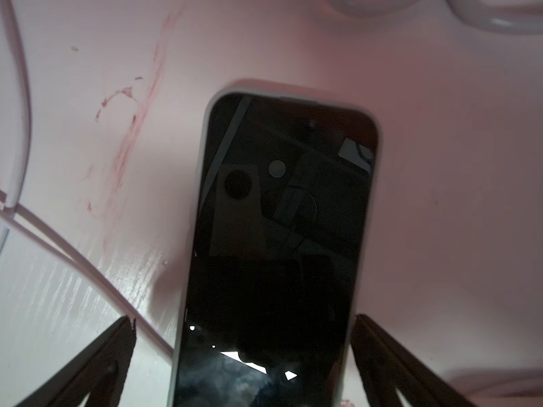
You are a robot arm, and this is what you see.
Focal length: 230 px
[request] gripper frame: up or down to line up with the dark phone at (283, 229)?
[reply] Move the gripper up.
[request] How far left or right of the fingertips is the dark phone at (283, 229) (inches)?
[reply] Looks like 0.7 inches right.
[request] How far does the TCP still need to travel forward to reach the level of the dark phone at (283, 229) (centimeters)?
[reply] Approximately 2.2 centimeters.
